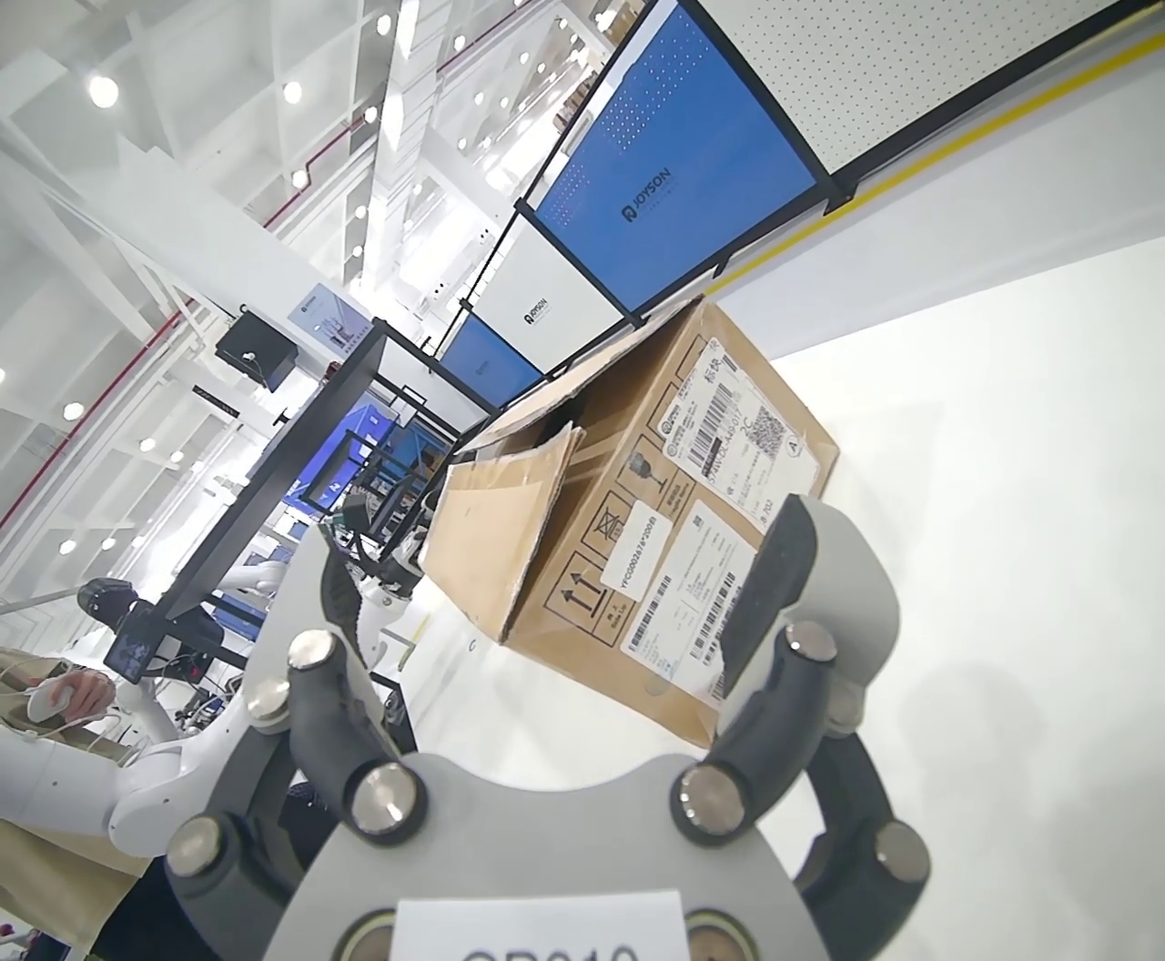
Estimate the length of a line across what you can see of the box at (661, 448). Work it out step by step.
Physical size ≈ 23.1 cm
Endpoints: (549, 666), (729, 319)
Apparent size = √((729 - 549)² + (666 - 319)²) = 391 px
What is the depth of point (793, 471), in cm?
30.1
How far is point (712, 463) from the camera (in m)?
0.268
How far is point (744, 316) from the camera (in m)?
2.056
